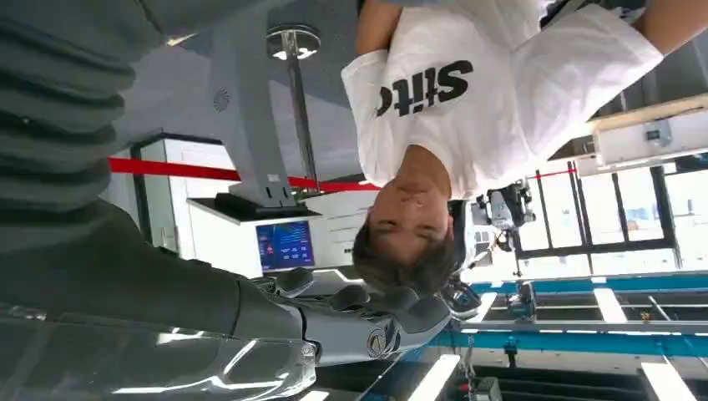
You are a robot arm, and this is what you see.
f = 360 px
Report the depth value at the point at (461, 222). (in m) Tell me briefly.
1.91 meters from the camera.
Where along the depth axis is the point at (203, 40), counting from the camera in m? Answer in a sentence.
It's 1.98 meters away.
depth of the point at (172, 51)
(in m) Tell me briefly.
Roughly 2.03 meters from the viewpoint.
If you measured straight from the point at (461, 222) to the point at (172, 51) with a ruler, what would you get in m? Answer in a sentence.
I'd say 1.87 meters.
